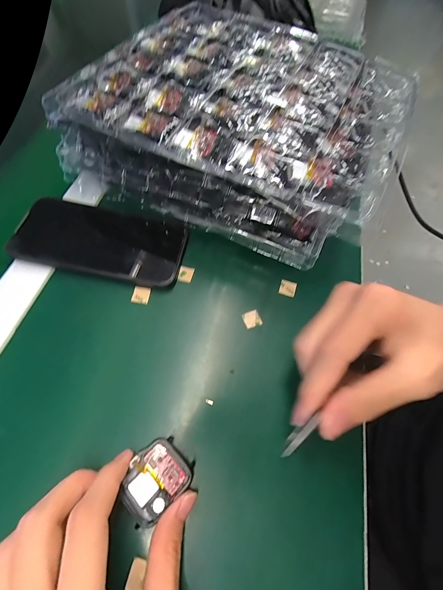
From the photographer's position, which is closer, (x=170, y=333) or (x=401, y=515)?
(x=170, y=333)

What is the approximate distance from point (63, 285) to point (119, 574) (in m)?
0.215

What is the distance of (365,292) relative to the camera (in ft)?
0.621

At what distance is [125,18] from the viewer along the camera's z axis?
1147mm

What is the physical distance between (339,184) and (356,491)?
236 mm

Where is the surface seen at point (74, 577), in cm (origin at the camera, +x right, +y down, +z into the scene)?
(-6.8, 13.1, 13.1)

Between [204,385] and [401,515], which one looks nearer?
[204,385]

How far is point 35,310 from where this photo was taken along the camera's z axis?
0.245m

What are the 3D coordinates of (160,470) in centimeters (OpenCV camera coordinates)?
(-4.2, 12.0, 19.2)

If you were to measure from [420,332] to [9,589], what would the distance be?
0.255 meters

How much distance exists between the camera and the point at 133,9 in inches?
43.18

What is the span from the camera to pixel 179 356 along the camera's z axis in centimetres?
29.5

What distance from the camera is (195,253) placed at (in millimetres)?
303

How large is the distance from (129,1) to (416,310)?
1557mm

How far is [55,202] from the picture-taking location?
29.4 centimetres

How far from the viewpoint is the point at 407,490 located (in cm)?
33.5

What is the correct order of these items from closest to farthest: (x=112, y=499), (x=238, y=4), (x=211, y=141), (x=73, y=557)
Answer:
(x=73, y=557), (x=112, y=499), (x=211, y=141), (x=238, y=4)

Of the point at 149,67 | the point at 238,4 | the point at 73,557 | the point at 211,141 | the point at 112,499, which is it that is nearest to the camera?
the point at 73,557

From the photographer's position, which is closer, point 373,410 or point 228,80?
point 373,410

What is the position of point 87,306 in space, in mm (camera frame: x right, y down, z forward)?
(-128, 11, 266)

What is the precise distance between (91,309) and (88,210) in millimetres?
108

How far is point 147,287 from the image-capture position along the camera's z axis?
266 millimetres

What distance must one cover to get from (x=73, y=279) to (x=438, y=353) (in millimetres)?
290
